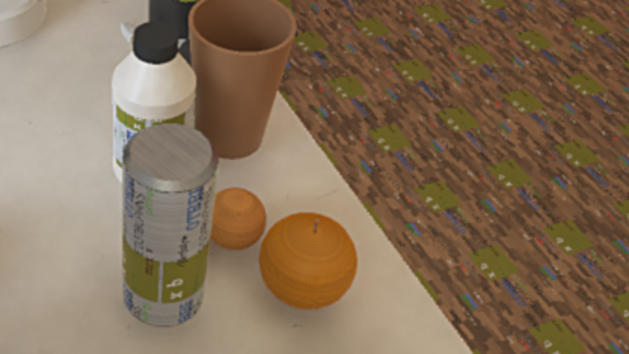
Query: what is distance of the ball at pixel (237, 219) to the camera
Give it in mm. Answer in a sentence.
Result: The z-distance from the camera to the ball at pixel (237, 219) is 565 millimetres.
Query: Is the cup at pixel (237, 76) set back farther from the camera than the can at pixel (166, 222)?
Result: yes
Query: What is the depth value of the spot at (567, 77)? Give it in mm. Answer in a sentence.
Result: Seen from the camera, the spot at (567, 77) lies at a depth of 1819 millimetres.
Query: which one is more distant the spot at (12, 267) or the spot at (578, 15)
Answer in a sentence.
Result: Checking the spot at (12, 267) against the spot at (578, 15), the farther from the camera turns out to be the spot at (578, 15).
Query: which is nearer, the spot at (9, 27) or the spot at (181, 151)
Answer in a sentence.
Result: The nearer to the camera, of the spot at (9, 27) and the spot at (181, 151), is the spot at (181, 151).
